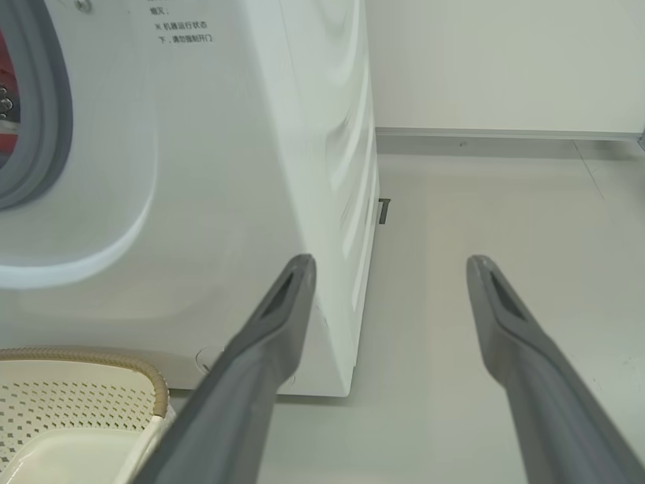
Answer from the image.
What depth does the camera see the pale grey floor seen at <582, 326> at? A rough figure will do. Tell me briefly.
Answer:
Roughly 50 cm from the viewpoint.
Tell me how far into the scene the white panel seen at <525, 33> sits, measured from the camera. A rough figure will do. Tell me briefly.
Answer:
It's about 62 cm away.
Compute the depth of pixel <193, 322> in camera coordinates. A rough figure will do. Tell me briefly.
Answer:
Pixel <193, 322> sits about 38 cm away.
